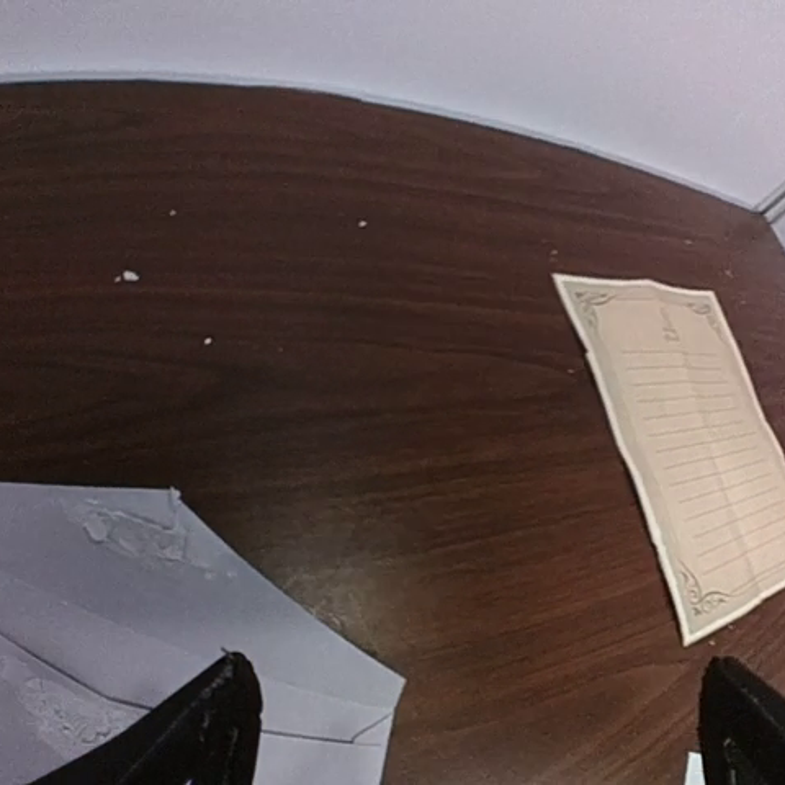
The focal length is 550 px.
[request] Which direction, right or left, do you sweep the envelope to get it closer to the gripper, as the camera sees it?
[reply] right
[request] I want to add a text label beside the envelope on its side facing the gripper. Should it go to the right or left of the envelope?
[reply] right
